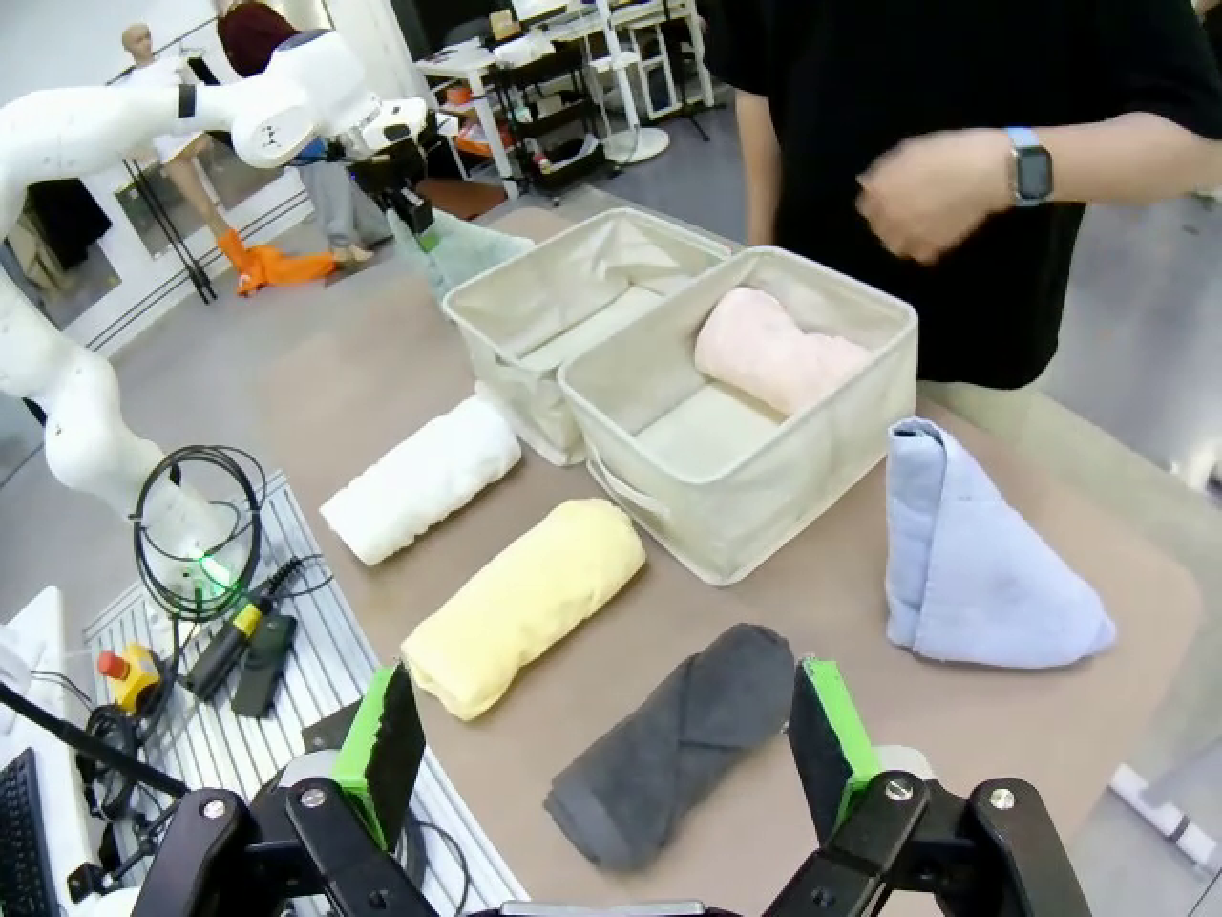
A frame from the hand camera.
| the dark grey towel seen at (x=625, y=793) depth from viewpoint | 43.1 cm |
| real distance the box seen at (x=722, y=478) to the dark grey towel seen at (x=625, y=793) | 23.4 cm |
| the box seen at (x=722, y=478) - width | 31.9 cm |
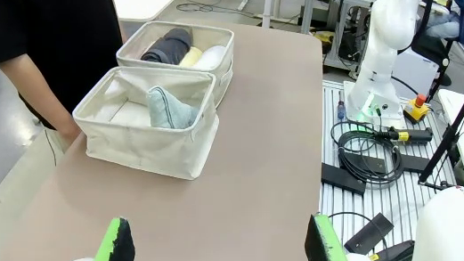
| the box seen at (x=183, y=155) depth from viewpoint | 63.5 cm |
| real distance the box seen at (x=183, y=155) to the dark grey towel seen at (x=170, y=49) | 32.7 cm |
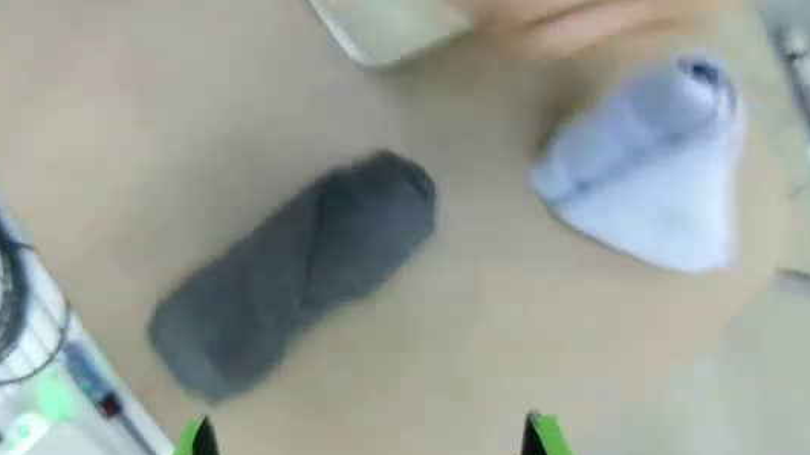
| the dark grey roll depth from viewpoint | 32.9 cm |
